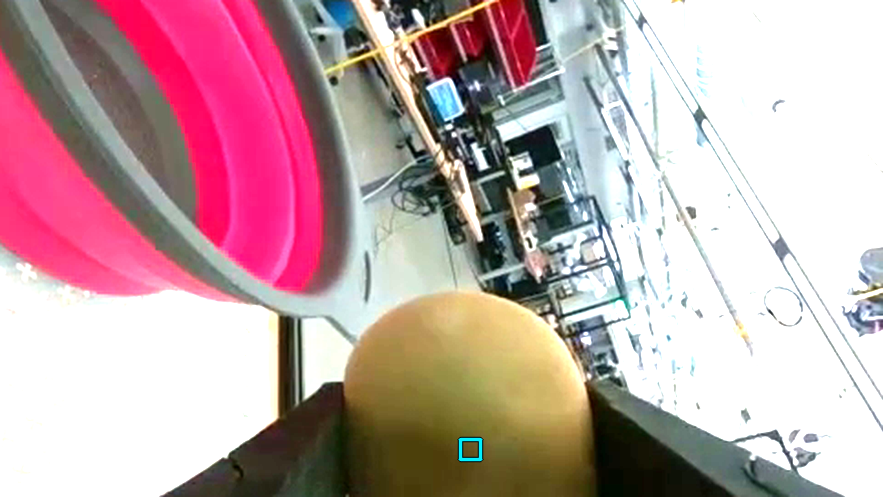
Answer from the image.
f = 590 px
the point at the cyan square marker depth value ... 9.1 cm
